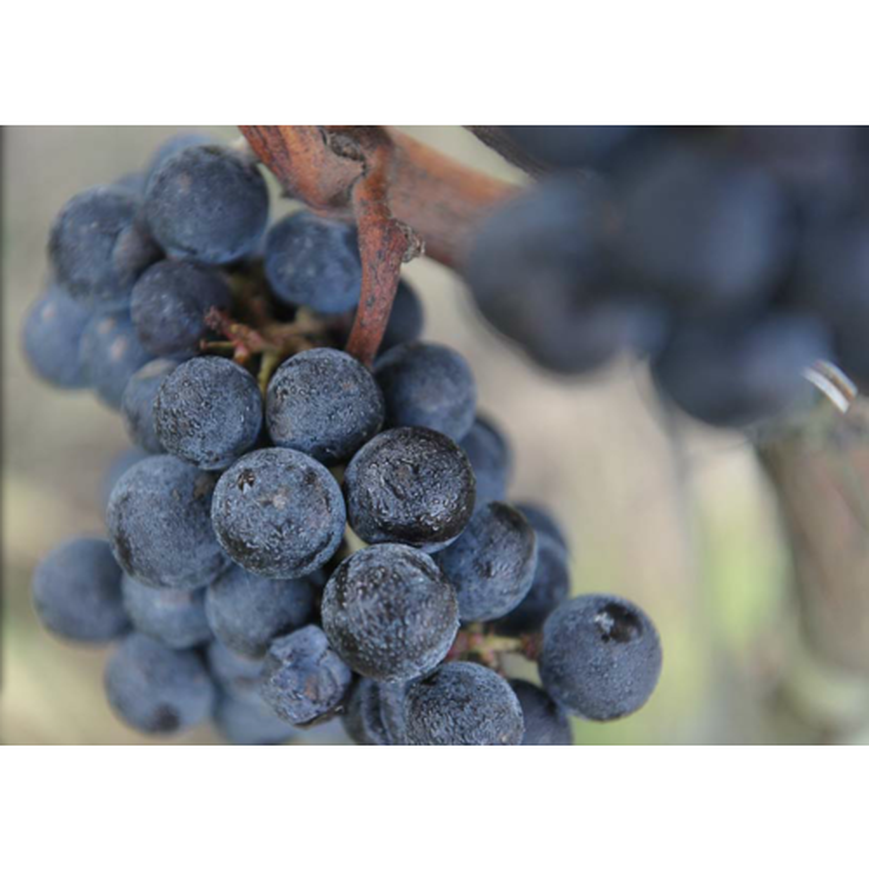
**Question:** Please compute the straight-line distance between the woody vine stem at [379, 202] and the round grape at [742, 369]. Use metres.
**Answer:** Roughly 0.054 metres.

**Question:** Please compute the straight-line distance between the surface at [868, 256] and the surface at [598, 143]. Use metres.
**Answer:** Roughly 0.021 metres.

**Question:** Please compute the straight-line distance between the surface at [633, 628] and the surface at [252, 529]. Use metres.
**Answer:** Roughly 0.045 metres.

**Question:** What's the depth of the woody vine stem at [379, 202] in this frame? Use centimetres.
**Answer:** That's 13.5 centimetres.

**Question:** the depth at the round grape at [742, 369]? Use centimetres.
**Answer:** About 9.4 centimetres from the camera.

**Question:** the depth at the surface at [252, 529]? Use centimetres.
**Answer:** Roughly 12.9 centimetres.

